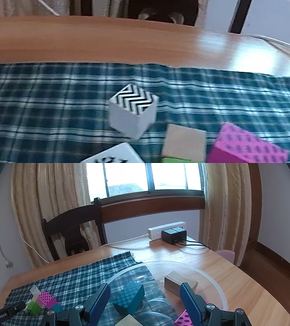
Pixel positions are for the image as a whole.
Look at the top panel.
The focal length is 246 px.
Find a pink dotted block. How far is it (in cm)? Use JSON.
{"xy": [248, 156], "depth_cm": 17.2}
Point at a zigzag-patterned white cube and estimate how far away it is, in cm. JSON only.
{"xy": [133, 110], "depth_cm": 19.0}
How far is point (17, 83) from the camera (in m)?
0.23
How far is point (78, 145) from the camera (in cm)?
19.2
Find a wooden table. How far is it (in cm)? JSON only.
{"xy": [3, 42], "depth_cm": 28.9}
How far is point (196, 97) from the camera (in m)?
0.26
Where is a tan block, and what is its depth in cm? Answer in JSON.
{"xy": [185, 144], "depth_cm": 17.4}
